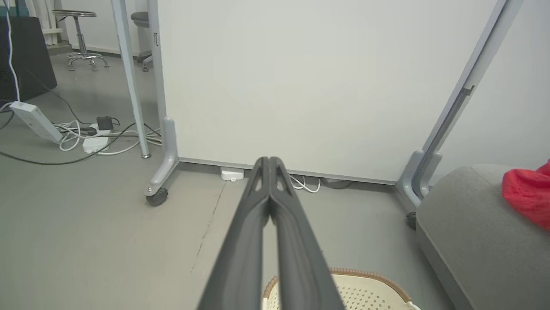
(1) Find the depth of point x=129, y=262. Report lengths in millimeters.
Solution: Its depth is about 548 mm.
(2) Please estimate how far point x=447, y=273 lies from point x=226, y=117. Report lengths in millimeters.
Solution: Around 792 mm, point to point.
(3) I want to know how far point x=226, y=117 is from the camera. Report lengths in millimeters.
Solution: The depth is 760 mm.
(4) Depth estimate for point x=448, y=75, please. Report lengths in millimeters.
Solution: About 678 mm.
